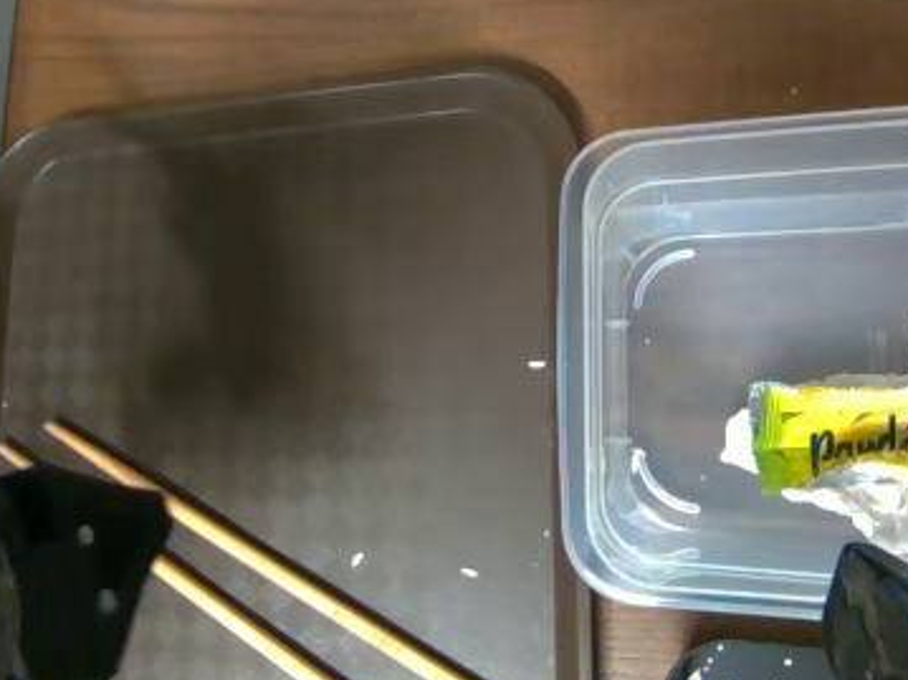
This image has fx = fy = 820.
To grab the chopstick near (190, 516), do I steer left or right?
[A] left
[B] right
A

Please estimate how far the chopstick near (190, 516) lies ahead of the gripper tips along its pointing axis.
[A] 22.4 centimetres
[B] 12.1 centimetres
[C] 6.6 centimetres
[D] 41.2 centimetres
A

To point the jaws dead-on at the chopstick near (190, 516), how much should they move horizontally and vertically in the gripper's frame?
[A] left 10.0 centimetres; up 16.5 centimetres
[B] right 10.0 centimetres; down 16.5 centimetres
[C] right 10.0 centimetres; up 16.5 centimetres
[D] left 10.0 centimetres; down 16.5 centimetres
D

